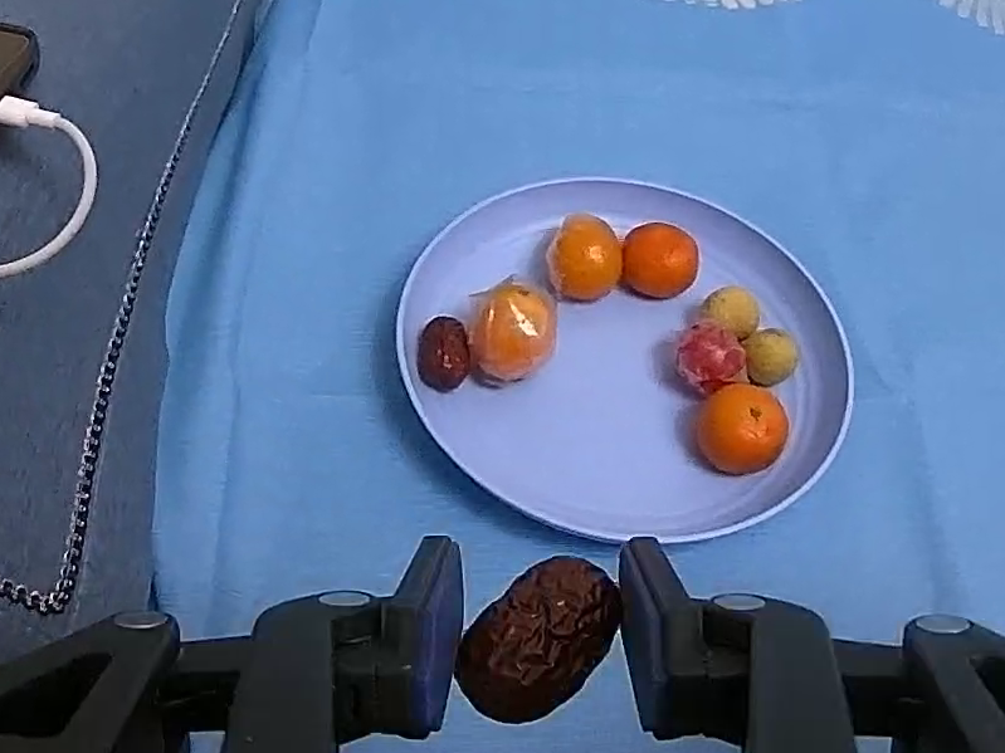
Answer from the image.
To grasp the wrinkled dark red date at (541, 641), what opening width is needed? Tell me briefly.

1.8 centimeters wide.

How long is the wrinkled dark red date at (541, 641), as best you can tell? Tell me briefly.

around 2.8 centimeters

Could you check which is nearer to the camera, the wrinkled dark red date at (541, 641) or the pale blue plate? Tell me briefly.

Closer: the wrinkled dark red date

